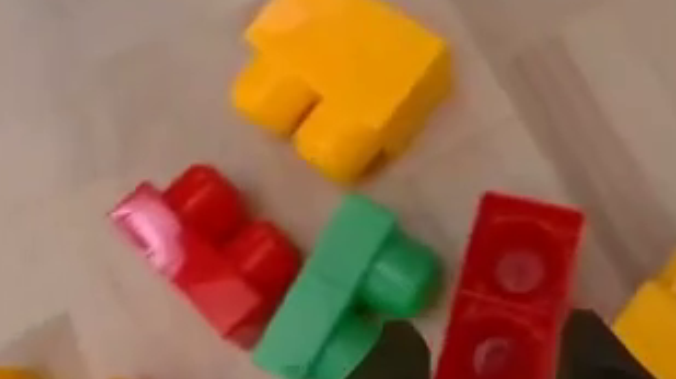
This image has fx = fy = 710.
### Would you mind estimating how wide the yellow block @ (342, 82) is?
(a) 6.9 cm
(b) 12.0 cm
(a) 6.9 cm

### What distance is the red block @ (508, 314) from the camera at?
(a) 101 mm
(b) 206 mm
(b) 206 mm

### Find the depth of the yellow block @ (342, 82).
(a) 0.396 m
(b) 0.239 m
(b) 0.239 m

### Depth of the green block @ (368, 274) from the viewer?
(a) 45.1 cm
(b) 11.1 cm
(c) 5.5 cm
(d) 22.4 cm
(d) 22.4 cm

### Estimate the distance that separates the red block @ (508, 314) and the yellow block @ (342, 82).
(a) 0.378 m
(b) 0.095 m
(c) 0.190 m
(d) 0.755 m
(b) 0.095 m

